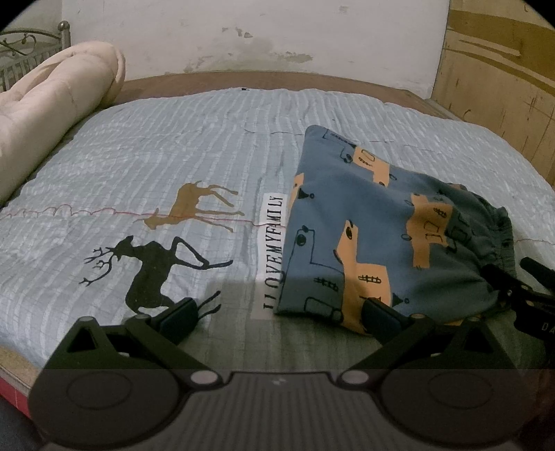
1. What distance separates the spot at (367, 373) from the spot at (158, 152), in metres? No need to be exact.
Roughly 0.34 m.
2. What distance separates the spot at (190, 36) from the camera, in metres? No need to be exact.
Close to 1.00 m.
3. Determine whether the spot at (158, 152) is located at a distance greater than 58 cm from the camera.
Nope
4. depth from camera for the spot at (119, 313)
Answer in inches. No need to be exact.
The camera is 5 in from the spot at (119, 313).
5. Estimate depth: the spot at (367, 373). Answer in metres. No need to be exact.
I'd estimate 0.06 m.
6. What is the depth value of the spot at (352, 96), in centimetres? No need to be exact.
I'd estimate 52 cm.
